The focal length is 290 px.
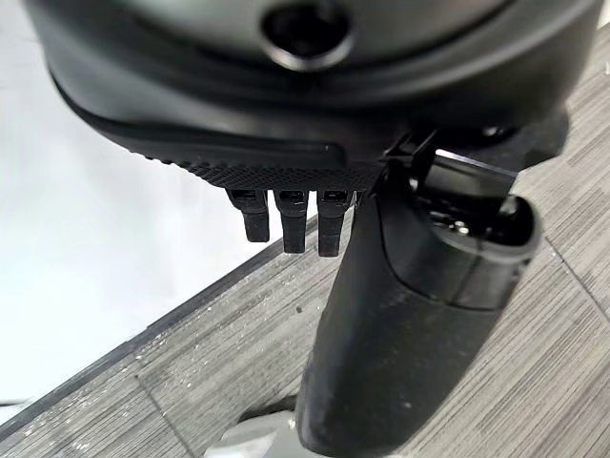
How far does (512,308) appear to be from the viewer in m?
0.61

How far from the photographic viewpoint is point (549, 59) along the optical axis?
0.136 ft

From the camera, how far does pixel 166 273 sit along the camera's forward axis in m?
0.44

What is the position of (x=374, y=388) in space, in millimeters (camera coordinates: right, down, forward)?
(14, 38, 74)

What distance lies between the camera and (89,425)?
1.508 ft

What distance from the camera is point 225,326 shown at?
0.52m

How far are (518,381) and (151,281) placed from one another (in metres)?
0.70

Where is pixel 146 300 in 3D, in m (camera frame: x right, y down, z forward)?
(-0.277, 0.097, 0.464)

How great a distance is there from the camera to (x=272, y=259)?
55.2 cm

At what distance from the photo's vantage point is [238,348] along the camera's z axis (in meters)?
0.51

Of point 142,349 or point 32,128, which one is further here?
point 142,349

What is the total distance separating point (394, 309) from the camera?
0.06 metres

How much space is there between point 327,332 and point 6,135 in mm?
288

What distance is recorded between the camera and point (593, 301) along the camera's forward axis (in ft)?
2.12

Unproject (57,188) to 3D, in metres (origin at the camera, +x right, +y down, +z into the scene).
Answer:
(-0.239, -0.047, 0.263)

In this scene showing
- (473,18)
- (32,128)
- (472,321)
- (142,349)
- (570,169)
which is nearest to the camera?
(473,18)

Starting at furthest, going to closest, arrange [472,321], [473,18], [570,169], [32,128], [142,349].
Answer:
[570,169]
[142,349]
[32,128]
[472,321]
[473,18]

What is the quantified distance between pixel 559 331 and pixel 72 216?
0.86 meters

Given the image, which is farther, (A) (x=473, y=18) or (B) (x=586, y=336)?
(B) (x=586, y=336)

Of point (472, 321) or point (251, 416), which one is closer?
point (472, 321)

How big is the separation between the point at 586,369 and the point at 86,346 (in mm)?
961

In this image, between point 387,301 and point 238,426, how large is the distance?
0.54 meters

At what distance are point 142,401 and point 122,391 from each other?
0.119ft
